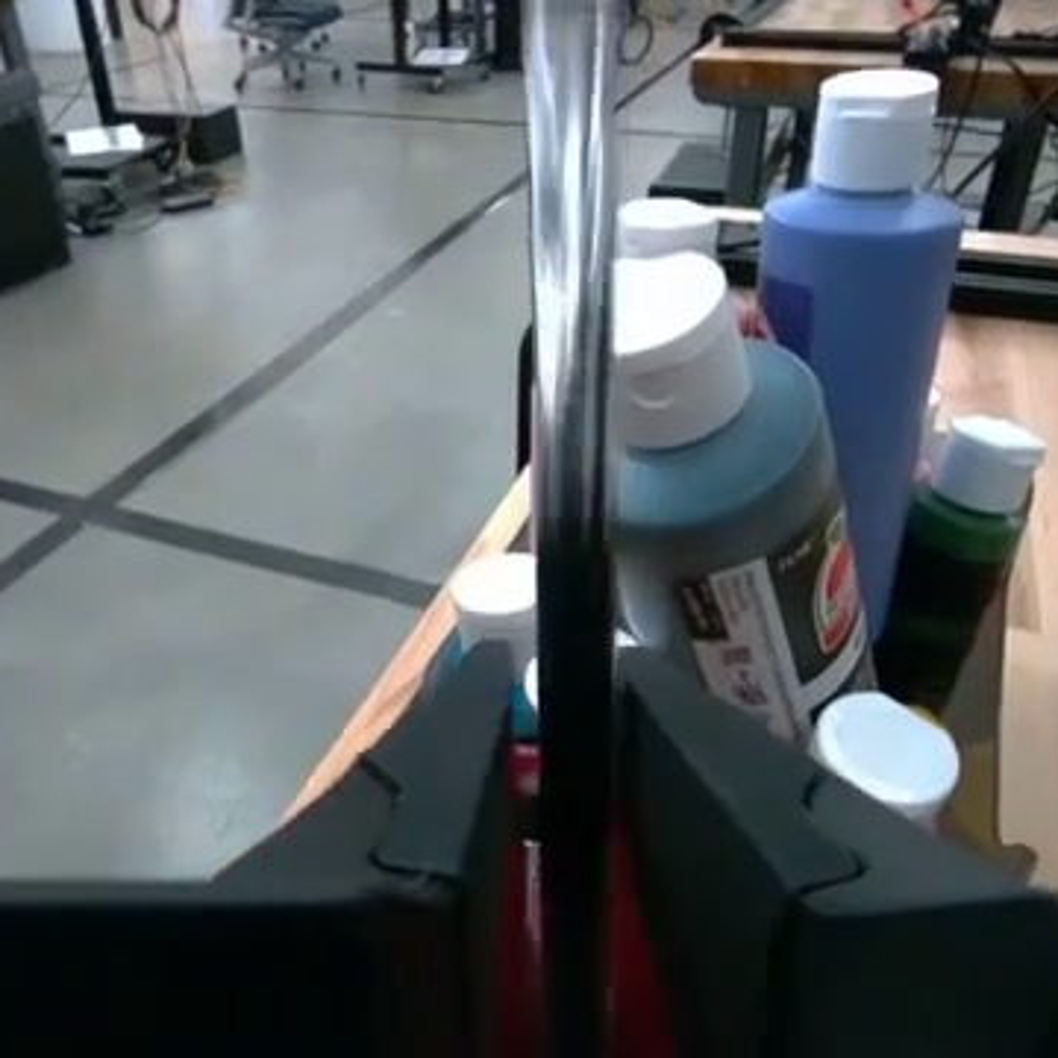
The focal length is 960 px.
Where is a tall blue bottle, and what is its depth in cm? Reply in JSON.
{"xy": [859, 239], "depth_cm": 23.0}
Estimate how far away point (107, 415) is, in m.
2.407
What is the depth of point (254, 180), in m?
4.143
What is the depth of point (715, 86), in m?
1.555
